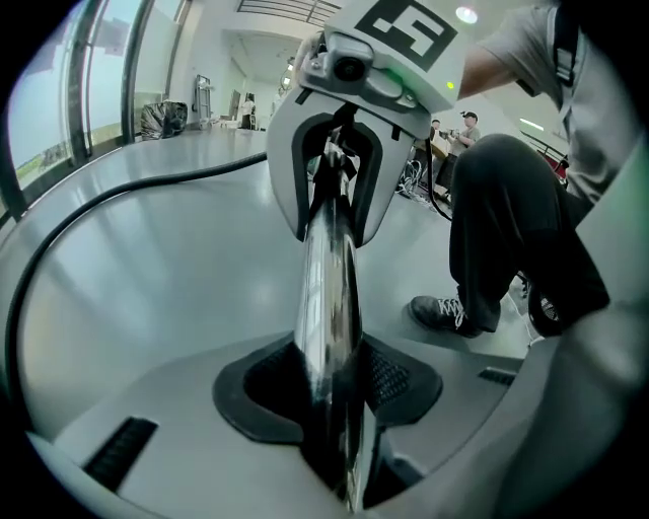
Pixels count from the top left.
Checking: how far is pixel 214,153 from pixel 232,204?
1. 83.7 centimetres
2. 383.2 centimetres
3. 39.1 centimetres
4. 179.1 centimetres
1.
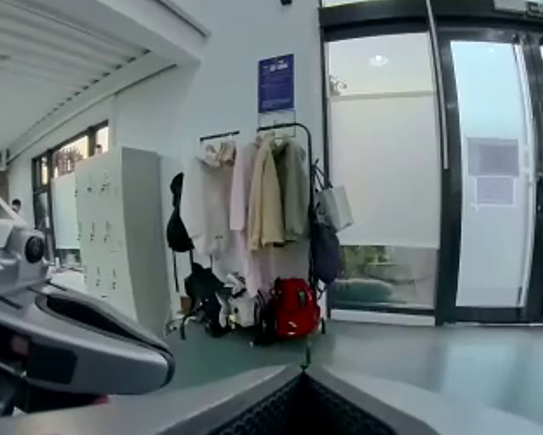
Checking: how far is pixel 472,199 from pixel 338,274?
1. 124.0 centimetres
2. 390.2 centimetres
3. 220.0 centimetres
1.
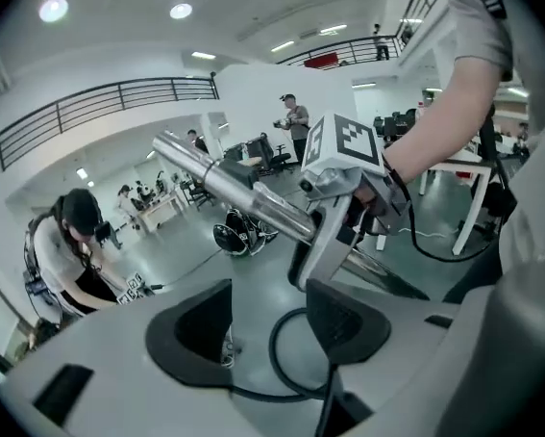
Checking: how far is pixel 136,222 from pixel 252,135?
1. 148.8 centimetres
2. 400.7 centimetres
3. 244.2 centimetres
2.
